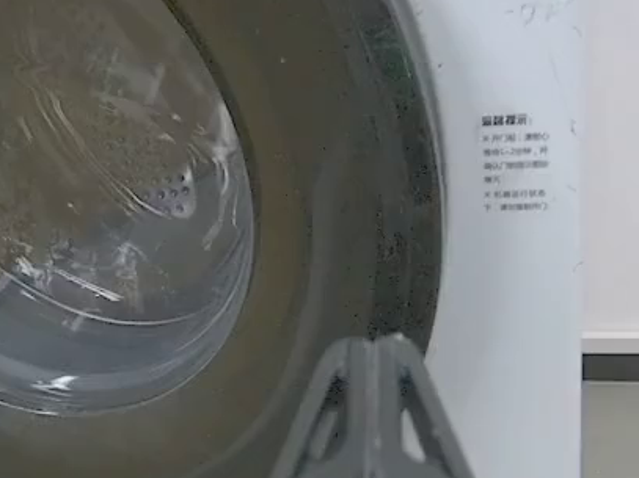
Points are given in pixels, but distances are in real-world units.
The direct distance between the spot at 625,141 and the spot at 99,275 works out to 60.4 cm.
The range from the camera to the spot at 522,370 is 39.8 cm.
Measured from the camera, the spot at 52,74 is 46.5 cm away.
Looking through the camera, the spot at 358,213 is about 35.3 cm away.
